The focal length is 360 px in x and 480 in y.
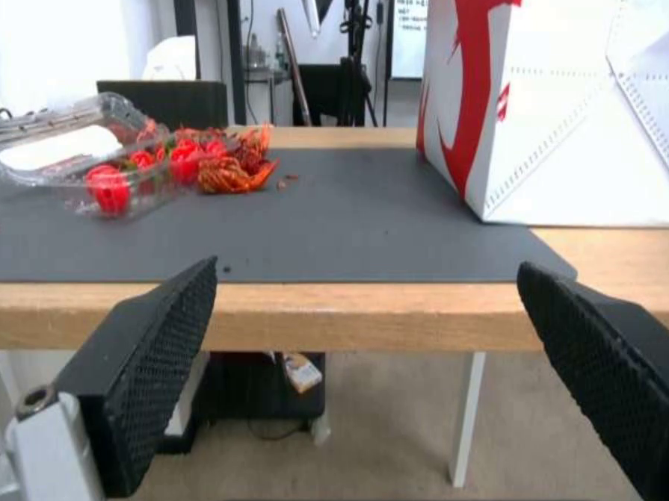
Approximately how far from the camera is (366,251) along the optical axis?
275mm

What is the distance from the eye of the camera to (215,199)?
0.381m

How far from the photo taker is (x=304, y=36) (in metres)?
2.752

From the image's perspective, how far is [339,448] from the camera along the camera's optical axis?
1151 mm

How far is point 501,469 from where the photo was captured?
1.084 m

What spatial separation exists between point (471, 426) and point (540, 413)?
1.455 feet

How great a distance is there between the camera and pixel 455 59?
0.367 metres

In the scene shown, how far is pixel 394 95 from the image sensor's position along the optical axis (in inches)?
108.64

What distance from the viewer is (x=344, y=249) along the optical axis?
0.913ft

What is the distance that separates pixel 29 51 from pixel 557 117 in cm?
101.1

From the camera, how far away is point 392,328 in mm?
214

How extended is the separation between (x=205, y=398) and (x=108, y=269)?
41.68 inches

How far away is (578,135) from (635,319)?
262 millimetres

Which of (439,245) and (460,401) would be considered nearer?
(439,245)

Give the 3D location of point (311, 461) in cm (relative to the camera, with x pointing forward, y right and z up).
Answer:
(111.8, -7.0, -48.8)

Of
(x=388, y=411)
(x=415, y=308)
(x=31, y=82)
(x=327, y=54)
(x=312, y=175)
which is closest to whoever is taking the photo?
(x=415, y=308)

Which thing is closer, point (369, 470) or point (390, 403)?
point (369, 470)

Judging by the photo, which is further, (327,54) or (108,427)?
(327,54)

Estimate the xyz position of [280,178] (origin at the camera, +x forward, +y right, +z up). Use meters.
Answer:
(0.449, -0.065, 0.067)

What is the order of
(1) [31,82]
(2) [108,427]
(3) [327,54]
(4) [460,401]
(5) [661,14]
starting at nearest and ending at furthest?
(2) [108,427] → (5) [661,14] → (1) [31,82] → (4) [460,401] → (3) [327,54]

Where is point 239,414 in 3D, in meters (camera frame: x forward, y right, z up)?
(1.165, -0.302, -0.394)

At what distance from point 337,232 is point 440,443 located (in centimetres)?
103.8

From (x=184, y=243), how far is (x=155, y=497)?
98.6 cm
